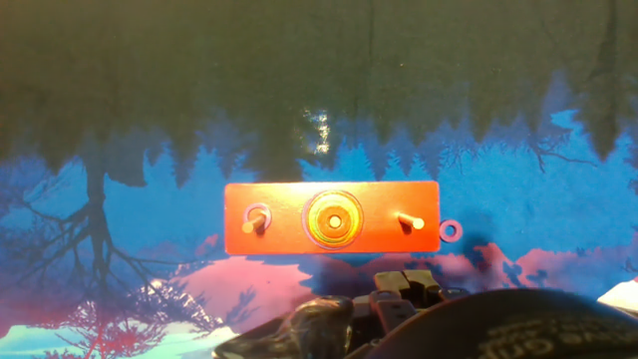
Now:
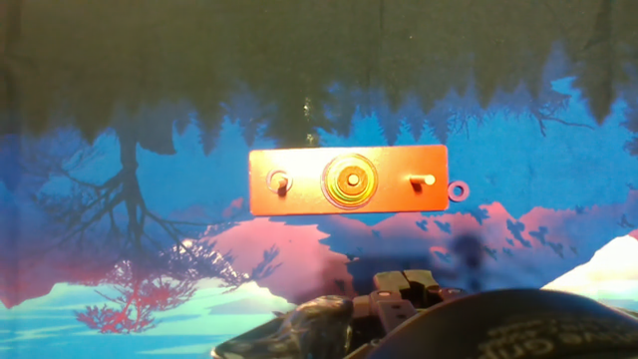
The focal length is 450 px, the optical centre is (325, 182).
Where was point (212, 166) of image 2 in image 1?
[186, 199]
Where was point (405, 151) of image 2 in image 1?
[393, 186]
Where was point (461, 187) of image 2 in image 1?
[453, 227]
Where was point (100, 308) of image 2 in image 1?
[60, 353]
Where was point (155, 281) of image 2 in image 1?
[120, 325]
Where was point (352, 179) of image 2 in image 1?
[335, 217]
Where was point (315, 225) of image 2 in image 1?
[296, 265]
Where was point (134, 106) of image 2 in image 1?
[102, 134]
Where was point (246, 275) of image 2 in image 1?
[220, 320]
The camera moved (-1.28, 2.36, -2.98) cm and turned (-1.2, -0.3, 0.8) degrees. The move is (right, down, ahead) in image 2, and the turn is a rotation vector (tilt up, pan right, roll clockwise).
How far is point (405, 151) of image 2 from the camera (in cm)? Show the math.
Same point in image 1: (393, 186)
Lens distortion: small
Without the rotation = (393, 186) rotated by (1.2, 0.3, -0.8) degrees = (395, 176)
Shift in y = 176 − 151 = 25 px
Pixels from centre = 176 − 182 = -6 px
Depth = (focal length × move down − pixels from centre × move ahead) ÷ shift = (450 × 2.36 − (-6) × (-2.98)) ÷ 25 = (1062 − 17.88) ÷ 25 = 1044.12 ÷ 25 = 41.8 cm
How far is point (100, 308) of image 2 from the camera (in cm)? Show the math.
Same point in image 1: (60, 353)
Lens distortion: small
Without the rotation = (60, 353) rotated by (1.2, 0.3, -0.8) degrees = (68, 345)
Shift in y = 345 − 308 = 37 px
Pixels from centre = 345 − 182 = 163 px
Depth = (focal length × move down − pixels from centre × move ahead) ÷ shift = (450 × 2.36 − 163 × (-2.98)) ÷ 37 = (1062 − (-485.74)) ÷ 37 = 1547.74 ÷ 37 = 41.8 cm
